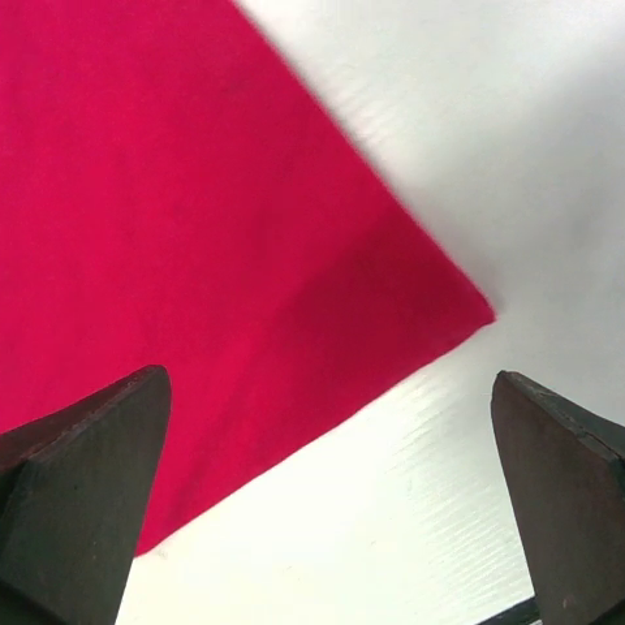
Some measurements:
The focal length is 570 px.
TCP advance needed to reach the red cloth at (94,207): 2.9 inches.
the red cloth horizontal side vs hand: Left.
